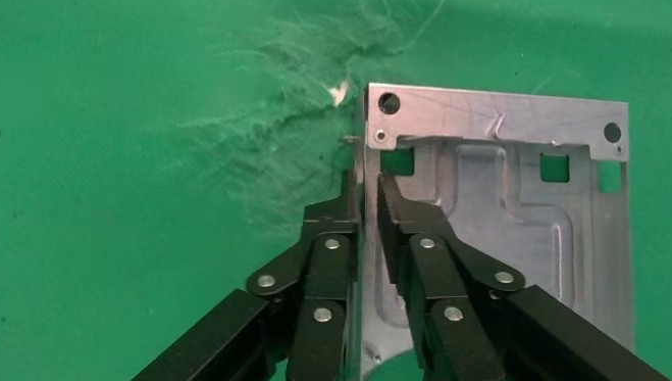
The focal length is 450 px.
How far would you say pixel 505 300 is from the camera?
95 millimetres

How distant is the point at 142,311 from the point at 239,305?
0.097 m

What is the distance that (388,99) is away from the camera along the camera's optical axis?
0.156 metres

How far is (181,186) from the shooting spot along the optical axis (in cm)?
17.7

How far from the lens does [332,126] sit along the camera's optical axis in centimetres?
18.8

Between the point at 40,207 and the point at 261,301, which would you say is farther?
the point at 40,207

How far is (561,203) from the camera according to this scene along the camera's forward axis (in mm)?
170

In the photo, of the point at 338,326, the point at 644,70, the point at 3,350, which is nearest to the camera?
the point at 338,326

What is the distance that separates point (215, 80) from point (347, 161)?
63mm

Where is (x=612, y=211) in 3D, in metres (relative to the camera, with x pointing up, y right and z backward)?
(-0.008, 0.107, -0.169)

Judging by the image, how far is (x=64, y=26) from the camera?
0.571ft

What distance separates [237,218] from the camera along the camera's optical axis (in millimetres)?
180

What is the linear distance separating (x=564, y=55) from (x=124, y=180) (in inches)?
8.11

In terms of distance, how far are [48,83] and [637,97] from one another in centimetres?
26.5

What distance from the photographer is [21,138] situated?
0.555 ft

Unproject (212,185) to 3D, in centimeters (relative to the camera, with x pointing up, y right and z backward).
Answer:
(0.2, -4.9, -17.9)

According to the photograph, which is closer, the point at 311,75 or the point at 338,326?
the point at 338,326

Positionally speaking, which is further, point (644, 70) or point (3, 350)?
point (644, 70)

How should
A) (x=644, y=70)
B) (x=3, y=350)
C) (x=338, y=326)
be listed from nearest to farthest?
(x=338, y=326), (x=3, y=350), (x=644, y=70)

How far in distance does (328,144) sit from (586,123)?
0.328 ft

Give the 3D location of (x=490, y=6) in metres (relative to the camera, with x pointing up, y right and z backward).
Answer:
(0.088, 0.074, -0.208)

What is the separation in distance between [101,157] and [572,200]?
0.183 m

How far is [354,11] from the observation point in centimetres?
19.5
